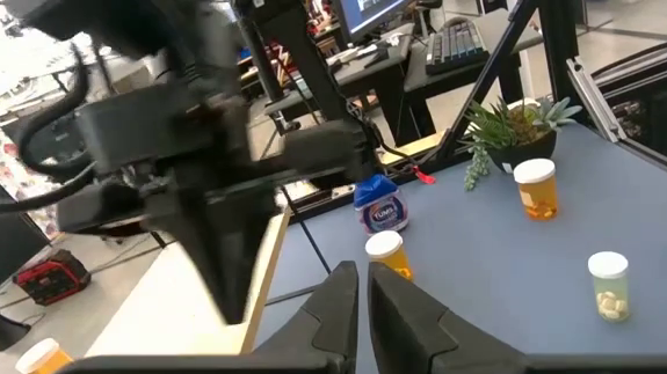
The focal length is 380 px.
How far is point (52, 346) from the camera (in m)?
0.280
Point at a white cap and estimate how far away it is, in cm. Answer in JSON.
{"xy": [607, 264], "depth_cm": 30.7}
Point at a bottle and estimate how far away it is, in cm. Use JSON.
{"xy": [379, 204], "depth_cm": 55.8}
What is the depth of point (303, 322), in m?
0.068
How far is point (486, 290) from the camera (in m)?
0.414
